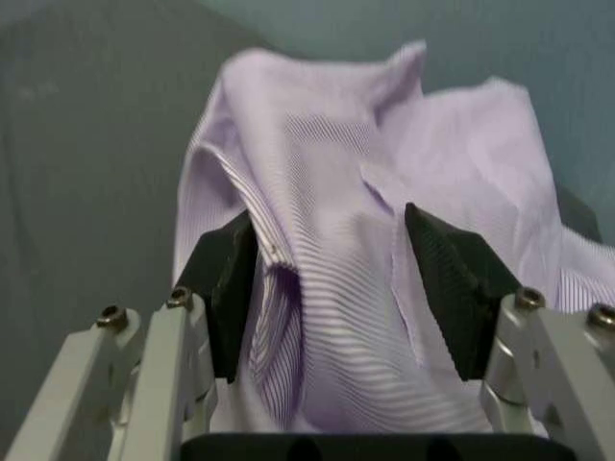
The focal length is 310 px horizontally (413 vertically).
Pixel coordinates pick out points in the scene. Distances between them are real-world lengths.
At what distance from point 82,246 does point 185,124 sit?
134 mm

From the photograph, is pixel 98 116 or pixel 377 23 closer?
pixel 98 116

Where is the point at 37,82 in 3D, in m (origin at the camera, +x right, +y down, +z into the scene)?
(-0.267, -0.112, 0.309)

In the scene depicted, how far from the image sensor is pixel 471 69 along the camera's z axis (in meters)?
0.400

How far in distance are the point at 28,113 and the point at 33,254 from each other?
0.133 metres

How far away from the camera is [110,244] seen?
22.4 centimetres

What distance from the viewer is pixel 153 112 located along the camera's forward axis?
314mm

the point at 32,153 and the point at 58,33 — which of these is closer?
the point at 32,153

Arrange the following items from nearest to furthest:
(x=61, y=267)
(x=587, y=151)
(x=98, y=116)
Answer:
(x=61, y=267) < (x=98, y=116) < (x=587, y=151)

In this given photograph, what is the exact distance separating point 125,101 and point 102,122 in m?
0.034

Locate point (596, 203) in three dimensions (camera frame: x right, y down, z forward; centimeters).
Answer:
(35.5, -2.6, 37.7)

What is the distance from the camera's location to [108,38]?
0.379 m

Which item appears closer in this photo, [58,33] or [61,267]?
[61,267]

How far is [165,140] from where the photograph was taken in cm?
29.4

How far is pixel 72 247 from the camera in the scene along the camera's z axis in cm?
21.9

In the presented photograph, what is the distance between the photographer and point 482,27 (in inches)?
14.83

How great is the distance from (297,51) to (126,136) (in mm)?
276

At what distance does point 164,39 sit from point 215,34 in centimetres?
7.3

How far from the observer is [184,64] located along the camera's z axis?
1.239 feet

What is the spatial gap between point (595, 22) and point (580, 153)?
0.113 meters

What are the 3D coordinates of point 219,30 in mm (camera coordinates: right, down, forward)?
(-125, -221, 454)

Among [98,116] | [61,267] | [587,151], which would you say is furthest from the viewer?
[587,151]

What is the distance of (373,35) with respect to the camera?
1.393ft
